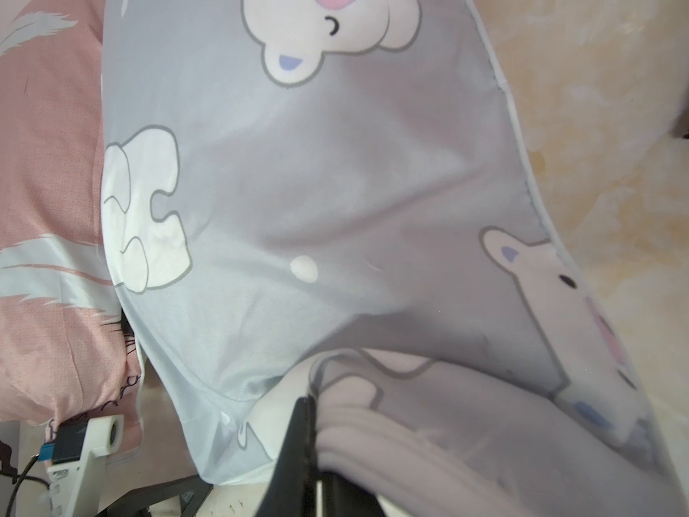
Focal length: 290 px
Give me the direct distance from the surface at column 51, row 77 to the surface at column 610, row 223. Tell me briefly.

I'd say 55.9 centimetres.

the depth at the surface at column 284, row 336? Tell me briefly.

Roughly 12.7 centimetres.

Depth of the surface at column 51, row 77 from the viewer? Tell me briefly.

Somewhere near 31.2 centimetres.

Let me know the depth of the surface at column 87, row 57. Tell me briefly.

Close to 31.9 centimetres.

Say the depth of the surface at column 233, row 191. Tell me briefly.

I'd say 12.6 centimetres.

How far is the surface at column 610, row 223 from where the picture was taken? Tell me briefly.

Maybe 20.0 centimetres.

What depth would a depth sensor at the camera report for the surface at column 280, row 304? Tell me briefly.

Approximately 12.5 centimetres.

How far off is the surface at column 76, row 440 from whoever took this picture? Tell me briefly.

Approximately 25.1 centimetres.

